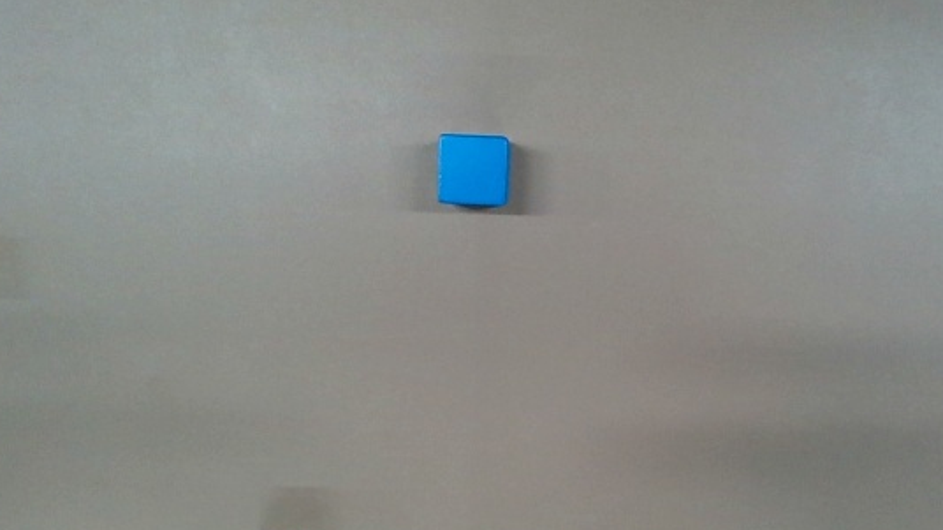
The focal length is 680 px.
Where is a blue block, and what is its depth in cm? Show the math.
Position in the image: (472, 159)
Edge pixels: (438, 170), (507, 170)
Size in pixels = 507 - 438 = 69 px
Actual size ~ 4.9 cm
Depth = focal length * actual size / size in pixels = 680 * 4.9 / 69 = 48.3 cm
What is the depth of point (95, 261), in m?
0.554
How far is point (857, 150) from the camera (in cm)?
53.1
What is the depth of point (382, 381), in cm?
57.4
